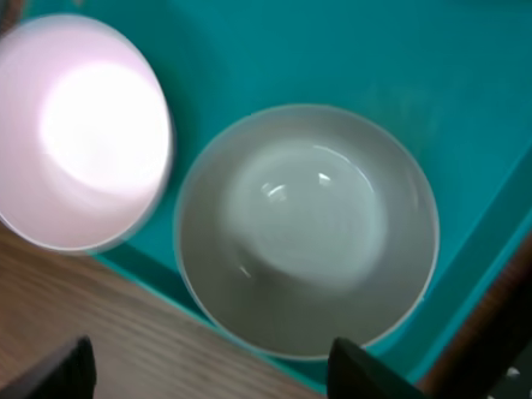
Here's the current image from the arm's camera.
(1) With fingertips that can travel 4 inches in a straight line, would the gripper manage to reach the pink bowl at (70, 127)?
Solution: No.
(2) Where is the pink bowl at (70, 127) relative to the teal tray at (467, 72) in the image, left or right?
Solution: Left.
